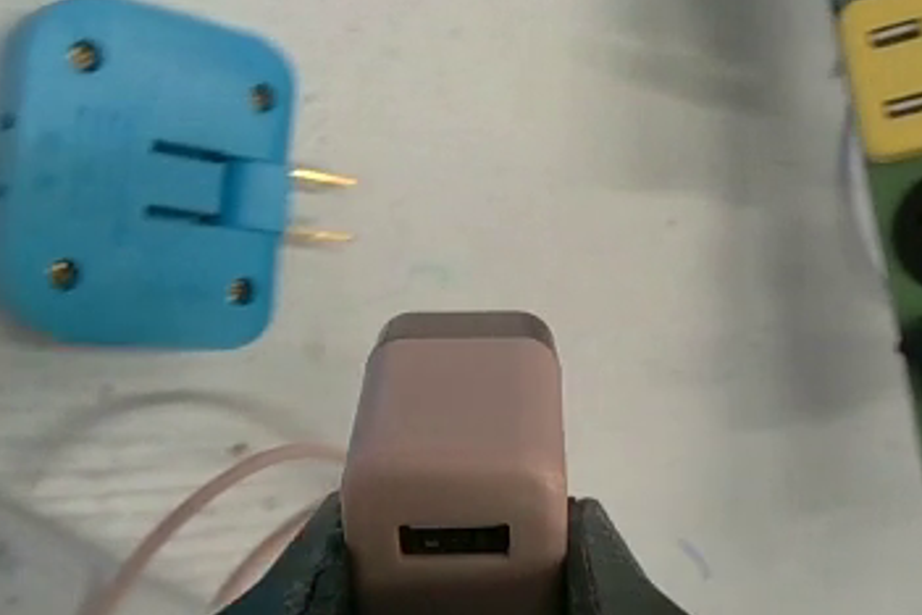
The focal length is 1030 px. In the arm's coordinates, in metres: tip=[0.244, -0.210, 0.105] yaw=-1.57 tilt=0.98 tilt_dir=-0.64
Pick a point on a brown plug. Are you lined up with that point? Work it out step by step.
Brown plug: pixel (453, 490)
Spot straight below the gripper: (184, 413)
Gap right in the image ≈ -0.024 m (as if seen from straight overhead; perspective puts the point's pixel right of the landing spot)
Gap up in the image ≈ 0.012 m (as if seen from straight overhead; perspective puts the point's pixel below the landing spot)
Image right, in the arm's axes = (cos(yaw), sin(yaw)) = (cos(-1.57), sin(-1.57)) = (0.001, -1.000)
Image up, in the arm's axes = (-sin(yaw), cos(yaw)) = (1.000, 0.001)
Move = gap right × image right + gap up × image up = -0.024 × (0.001, -1.000) + 0.012 × (1.000, 0.001) = (0.012, 0.024) m
Target = tip + move = (0.244, -0.210) + (0.012, 0.024) = (0.256, -0.186) m
Distance to move = √(0.012² + 0.024²) = 0.027 m
Lined up (within 0.02 m)? 0.027 ≥ 0.02, so no
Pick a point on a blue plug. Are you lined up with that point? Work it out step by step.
Blue plug: pixel (143, 119)
Spot straight below the gripper: (184, 413)
Gap right in the image ≈ -0.014 m
Gap up in the image ≈ 0.060 m
Image right, in the arm's axes = (cos(yaw), sin(yaw)) = (cos(-1.57), sin(-1.57)) = (0.001, -1.000)
Image up, in the arm's axes = (-sin(yaw), cos(yaw)) = (1.000, 0.001)
Move = gap right × image right + gap up × image up = -0.014 × (0.001, -1.000) + 0.060 × (1.000, 0.001) = (0.060, 0.014) m
Target = tip + move = (0.244, -0.210) + (0.060, 0.014) = (0.304, -0.196) m
Distance to move = √(0.060² + 0.014²) = 0.062 m
Lined up (within 0.02 m)? 0.062 ≥ 0.02, so no
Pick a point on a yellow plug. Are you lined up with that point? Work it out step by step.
Yellow plug: pixel (902, 56)
Spot straight below the gripper: (184, 413)
Gap right in the image ≈ 0.160 m
Gap up in the image ≈ 0.086 m
Image right, in the arm's axes = (cos(yaw), sin(yaw)) = (cos(-1.57), sin(-1.57)) = (0.001, -1.000)
Image up, in the arm's axes = (-sin(yaw), cos(yaw)) = (1.000, 0.001)
Move = gap right × image right + gap up × image up = 0.160 × (0.001, -1.000) + 0.086 × (1.000, 0.001) = (0.086, -0.160) m
Target = tip + move = (0.244, -0.210) + (0.086, -0.160) = (0.330, -0.370) m
Distance to move = √(0.086² + (-0.160)²) = 0.182 m
Lined up (within 0.02 m)? 0.182 ≥ 0.02, so no
